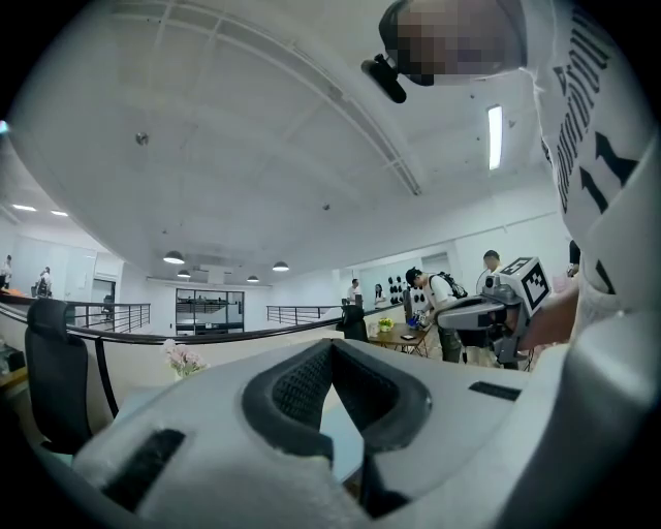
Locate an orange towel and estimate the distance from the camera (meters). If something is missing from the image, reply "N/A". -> N/A
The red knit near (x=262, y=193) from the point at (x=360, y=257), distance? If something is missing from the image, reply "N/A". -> N/A
Estimate depth: the distant desk near (x=407, y=337). If something is missing from the image, reply "N/A". -> 1.44m or so.
